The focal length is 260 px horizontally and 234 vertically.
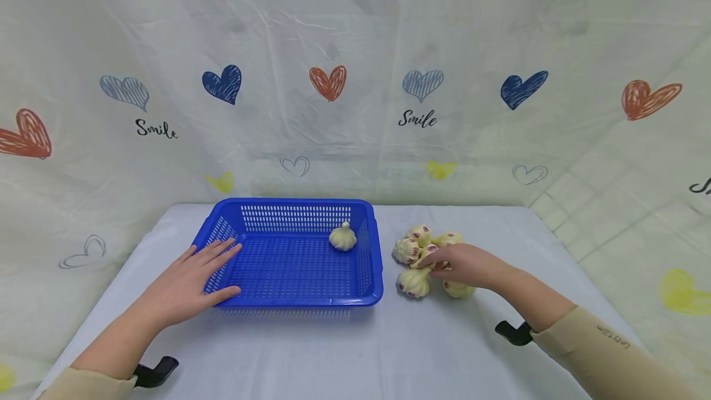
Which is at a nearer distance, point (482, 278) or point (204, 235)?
point (482, 278)

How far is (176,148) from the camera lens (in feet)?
1.856

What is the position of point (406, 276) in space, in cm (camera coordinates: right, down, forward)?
(11.7, 16.5, 51.0)

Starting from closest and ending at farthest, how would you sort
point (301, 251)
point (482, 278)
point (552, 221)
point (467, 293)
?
point (482, 278) → point (467, 293) → point (301, 251) → point (552, 221)

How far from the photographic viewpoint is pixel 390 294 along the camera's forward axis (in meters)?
0.526

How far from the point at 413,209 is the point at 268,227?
0.382m

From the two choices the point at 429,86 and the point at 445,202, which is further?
the point at 445,202

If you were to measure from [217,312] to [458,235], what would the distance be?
0.520 metres

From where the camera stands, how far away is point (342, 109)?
59.0cm

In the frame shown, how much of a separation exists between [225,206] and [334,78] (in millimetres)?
383

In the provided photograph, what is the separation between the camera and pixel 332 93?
562mm

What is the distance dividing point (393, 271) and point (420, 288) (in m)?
0.084

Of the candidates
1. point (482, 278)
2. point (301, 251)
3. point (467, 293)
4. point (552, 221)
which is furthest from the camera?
point (552, 221)

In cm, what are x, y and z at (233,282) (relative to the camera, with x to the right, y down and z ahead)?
(-23.6, 19.0, 54.3)

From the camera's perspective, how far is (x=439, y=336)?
0.469 metres

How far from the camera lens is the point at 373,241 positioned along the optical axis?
50.4 cm

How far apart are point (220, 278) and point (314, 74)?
1.639 feet

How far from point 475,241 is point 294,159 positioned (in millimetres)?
509

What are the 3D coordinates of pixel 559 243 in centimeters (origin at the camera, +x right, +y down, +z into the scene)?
(51.7, 11.8, 63.8)

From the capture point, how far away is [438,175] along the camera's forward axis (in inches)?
28.17

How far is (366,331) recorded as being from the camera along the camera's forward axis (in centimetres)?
47.4

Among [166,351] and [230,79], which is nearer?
[166,351]

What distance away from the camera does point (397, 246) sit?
1.908 feet
